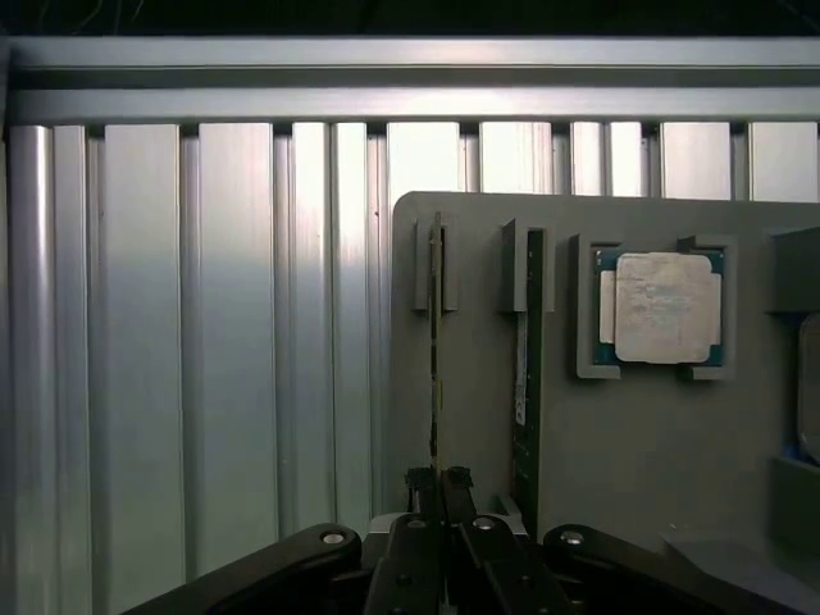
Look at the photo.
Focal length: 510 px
* **depth of the pale label at (522, 363):** 19.6 centimetres
* **the square silver processor at (664, 308) distance from viewpoint:** 19.6 centimetres
* **the square silver processor at (664, 308) width (real):** 4.2 centimetres
* **the grey holder at (639, 449) z distance from camera:** 20.9 centimetres
